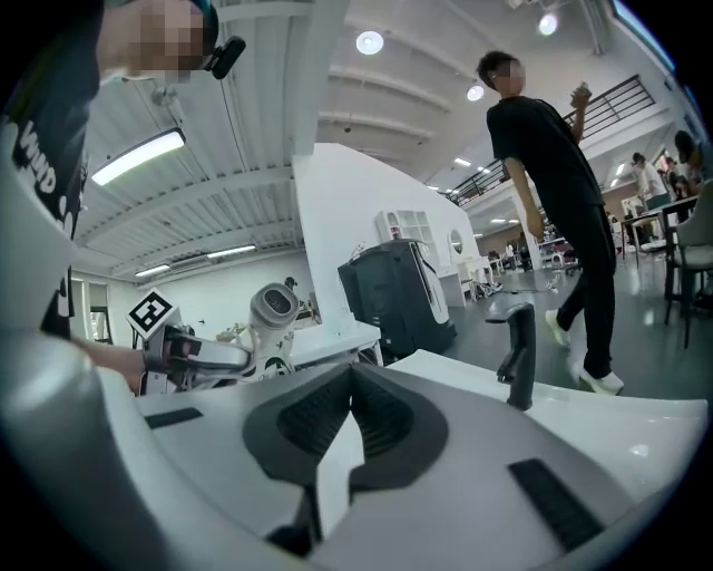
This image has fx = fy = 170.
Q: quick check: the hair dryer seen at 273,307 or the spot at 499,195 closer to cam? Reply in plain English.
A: The hair dryer seen at 273,307 is the nearer one.
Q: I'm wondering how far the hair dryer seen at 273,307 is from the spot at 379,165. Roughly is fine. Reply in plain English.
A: roughly 3.9 m
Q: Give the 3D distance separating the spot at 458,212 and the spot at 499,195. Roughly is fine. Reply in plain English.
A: About 2.4 m, straight-line.
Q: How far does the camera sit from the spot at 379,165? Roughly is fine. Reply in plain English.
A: Depth: 3.2 m.
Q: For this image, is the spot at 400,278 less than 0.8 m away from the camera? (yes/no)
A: No
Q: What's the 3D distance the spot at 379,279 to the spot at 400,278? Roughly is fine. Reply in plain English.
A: Roughly 0.2 m.
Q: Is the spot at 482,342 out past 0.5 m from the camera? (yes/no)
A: Yes
